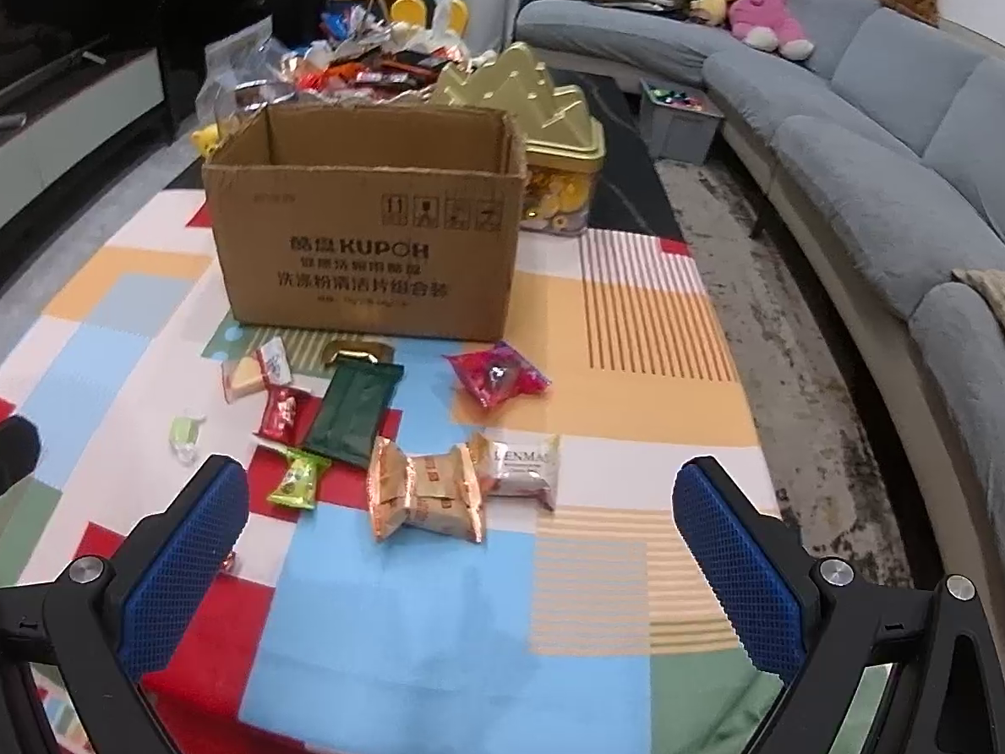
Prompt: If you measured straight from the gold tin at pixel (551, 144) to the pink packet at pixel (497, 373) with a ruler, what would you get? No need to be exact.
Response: That's roughly 26 cm.

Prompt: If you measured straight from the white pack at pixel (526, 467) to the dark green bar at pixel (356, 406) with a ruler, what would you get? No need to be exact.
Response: That's roughly 13 cm.

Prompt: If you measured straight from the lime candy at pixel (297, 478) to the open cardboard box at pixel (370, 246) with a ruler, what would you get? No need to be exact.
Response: That's roughly 17 cm.

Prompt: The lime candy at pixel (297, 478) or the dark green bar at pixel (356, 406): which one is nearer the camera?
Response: The lime candy is nearer the lens.

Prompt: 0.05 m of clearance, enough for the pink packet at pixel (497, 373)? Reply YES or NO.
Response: YES.

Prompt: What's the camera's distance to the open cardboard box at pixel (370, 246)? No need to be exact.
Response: Depth: 37 cm.

